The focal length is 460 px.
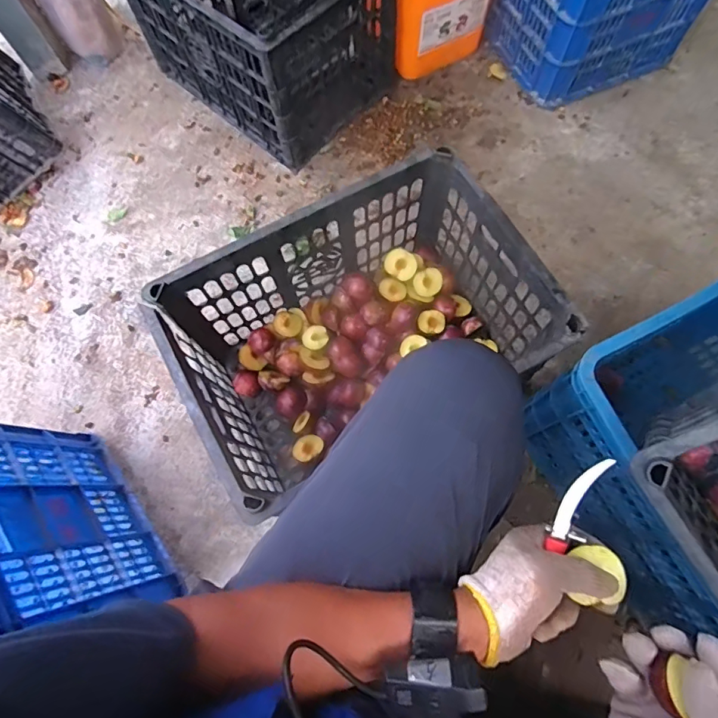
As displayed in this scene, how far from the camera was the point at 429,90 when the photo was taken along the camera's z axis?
1.069 m

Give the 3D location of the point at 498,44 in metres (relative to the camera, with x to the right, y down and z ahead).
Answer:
(0.329, -0.740, 1.089)

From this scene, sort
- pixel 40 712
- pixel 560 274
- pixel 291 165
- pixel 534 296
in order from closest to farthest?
pixel 40 712, pixel 534 296, pixel 560 274, pixel 291 165

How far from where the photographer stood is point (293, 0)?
0.865 metres

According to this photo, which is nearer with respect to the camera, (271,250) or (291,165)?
(271,250)

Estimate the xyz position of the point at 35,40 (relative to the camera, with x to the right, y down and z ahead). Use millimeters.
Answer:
(-715, -703, 1022)

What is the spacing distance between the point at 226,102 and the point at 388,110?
35.9 cm

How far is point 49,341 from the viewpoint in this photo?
2.948 feet

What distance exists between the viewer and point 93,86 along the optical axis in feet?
3.614

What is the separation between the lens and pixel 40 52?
3.433ft

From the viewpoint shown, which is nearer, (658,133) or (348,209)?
(348,209)

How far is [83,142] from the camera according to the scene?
1060mm

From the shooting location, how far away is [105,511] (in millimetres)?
708

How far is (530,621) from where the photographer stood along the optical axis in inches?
14.72

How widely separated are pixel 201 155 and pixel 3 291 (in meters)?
0.504

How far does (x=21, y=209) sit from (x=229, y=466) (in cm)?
85.9

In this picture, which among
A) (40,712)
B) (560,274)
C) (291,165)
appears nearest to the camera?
(40,712)

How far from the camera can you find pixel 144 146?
1.047 meters

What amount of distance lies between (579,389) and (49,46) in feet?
4.320

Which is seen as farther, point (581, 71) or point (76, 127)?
point (76, 127)

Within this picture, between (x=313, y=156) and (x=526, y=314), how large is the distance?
0.607m

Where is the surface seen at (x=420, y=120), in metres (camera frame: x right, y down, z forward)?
(0.138, -0.536, 1.042)

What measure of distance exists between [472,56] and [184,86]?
690 millimetres
